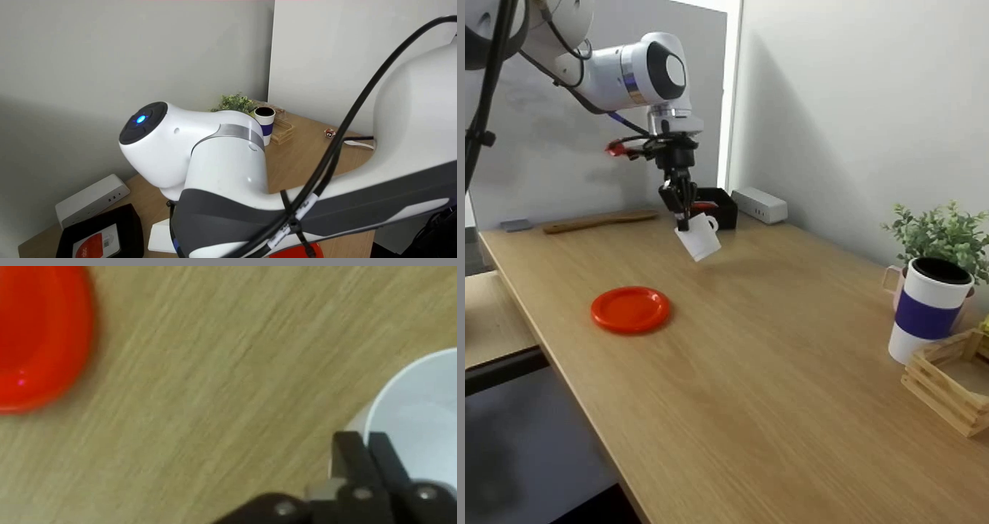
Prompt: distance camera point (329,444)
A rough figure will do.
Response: About 0.28m

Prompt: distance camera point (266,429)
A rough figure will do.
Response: About 0.28m

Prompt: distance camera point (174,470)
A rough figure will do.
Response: About 0.31m

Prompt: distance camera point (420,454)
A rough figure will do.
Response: About 0.21m

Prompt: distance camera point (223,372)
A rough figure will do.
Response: About 0.27m

